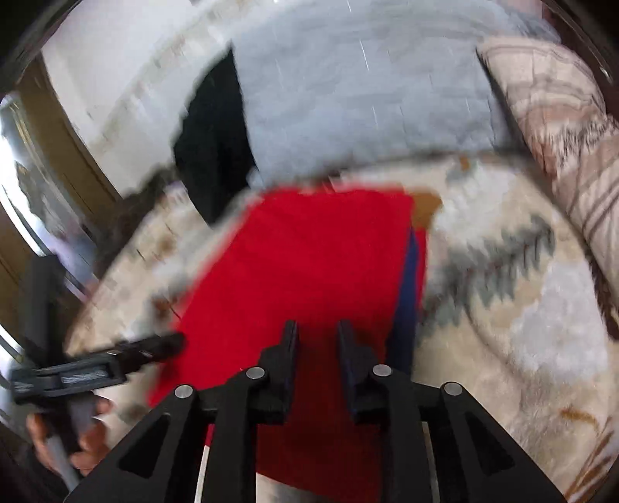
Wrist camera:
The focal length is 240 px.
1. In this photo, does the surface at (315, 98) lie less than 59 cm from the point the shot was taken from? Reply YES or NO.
YES
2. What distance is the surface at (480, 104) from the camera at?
approx. 20.5 cm
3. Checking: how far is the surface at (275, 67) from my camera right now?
approx. 29.0 cm
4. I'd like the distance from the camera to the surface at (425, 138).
approx. 26.3 cm
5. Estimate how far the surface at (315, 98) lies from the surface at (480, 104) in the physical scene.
approx. 23.8 cm
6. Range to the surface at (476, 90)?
approx. 19.8 cm
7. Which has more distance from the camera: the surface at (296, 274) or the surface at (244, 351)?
the surface at (296, 274)
